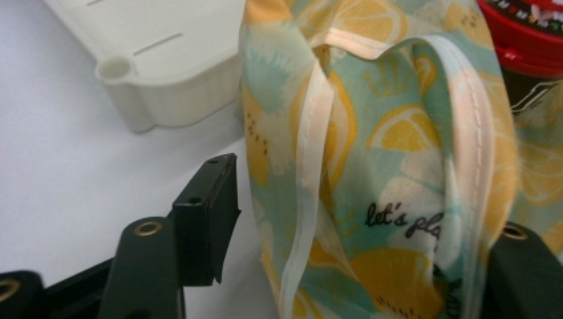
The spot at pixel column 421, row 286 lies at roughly 0.061 m from the camera.
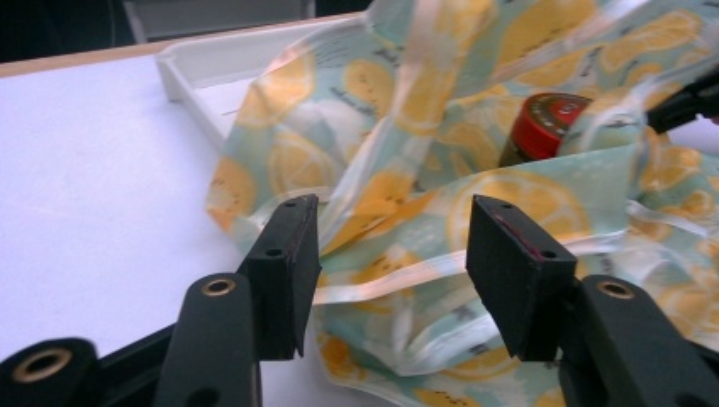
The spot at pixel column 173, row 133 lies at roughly 0.288 m from the camera.
